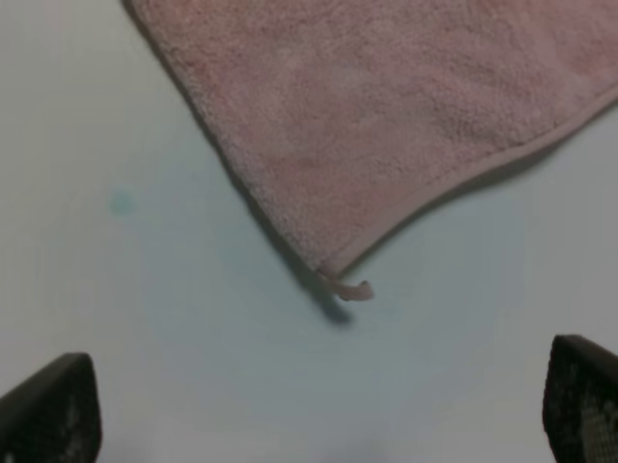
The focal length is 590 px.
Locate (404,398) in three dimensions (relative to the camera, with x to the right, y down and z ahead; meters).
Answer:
(0.041, 0.074, 0.261)

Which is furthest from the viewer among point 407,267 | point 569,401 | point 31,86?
point 407,267

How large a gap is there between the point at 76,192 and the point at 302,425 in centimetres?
13.1

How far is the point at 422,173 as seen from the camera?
23.7 centimetres

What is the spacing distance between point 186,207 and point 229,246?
2.2cm

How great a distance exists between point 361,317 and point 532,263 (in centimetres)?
8.5

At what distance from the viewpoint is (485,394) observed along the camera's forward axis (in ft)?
0.890

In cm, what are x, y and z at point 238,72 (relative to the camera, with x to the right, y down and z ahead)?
(-2.7, -5.9, 22.0)

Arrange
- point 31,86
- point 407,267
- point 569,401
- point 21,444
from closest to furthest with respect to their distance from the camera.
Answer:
point 21,444 → point 569,401 → point 31,86 → point 407,267

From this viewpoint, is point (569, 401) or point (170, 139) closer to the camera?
point (569, 401)

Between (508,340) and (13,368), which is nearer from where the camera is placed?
(13,368)

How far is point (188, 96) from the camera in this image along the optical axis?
225mm

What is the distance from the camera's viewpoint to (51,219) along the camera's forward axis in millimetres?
217

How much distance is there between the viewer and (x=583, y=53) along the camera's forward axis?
0.240 meters

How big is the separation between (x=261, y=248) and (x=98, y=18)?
104 mm

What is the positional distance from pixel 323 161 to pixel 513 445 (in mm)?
164

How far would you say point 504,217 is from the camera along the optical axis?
26.5 centimetres

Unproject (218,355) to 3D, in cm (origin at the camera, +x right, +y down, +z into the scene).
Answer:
(-3.7, 5.0, 23.7)

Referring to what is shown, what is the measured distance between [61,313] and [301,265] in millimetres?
93

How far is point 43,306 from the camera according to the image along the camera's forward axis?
21.9 cm

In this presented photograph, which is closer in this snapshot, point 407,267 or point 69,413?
point 69,413

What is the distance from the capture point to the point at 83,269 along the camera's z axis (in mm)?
221

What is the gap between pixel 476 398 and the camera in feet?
0.887
